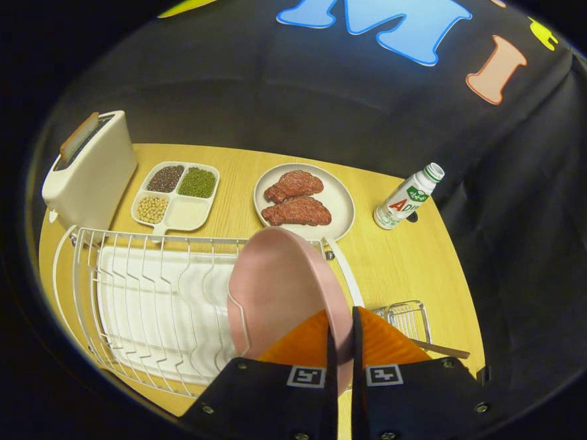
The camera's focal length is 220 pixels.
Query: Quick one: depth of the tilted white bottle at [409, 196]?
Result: Roughly 0.341 m.
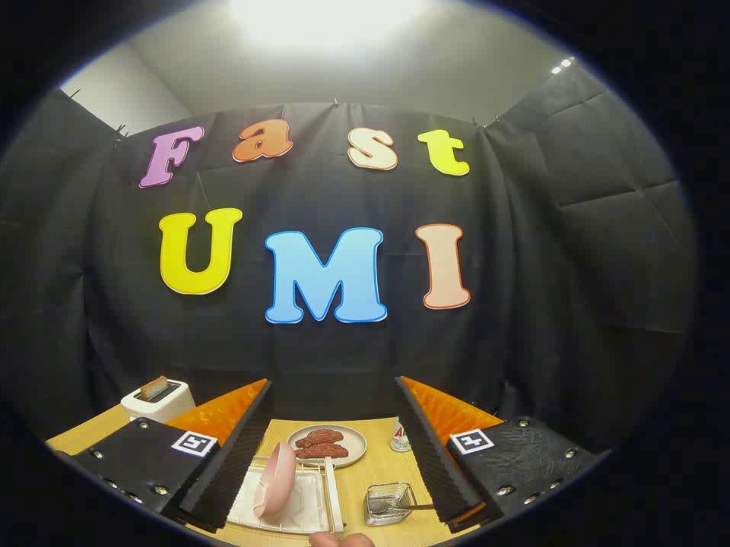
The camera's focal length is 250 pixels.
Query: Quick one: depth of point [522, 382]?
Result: Roughly 0.679 m.
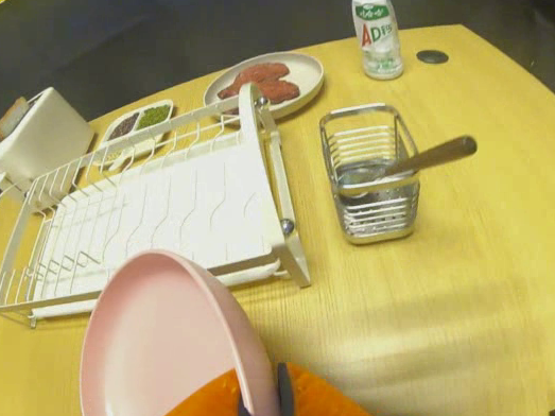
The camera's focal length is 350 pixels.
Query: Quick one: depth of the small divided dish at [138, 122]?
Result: Roughly 0.576 m.
